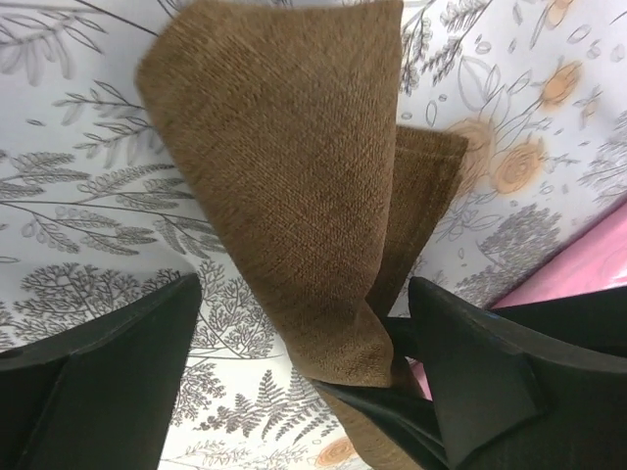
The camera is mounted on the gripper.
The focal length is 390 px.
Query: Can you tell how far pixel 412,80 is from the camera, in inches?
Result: 5.4
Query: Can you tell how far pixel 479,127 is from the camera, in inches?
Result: 6.3
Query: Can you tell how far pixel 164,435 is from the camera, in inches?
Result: 4.5
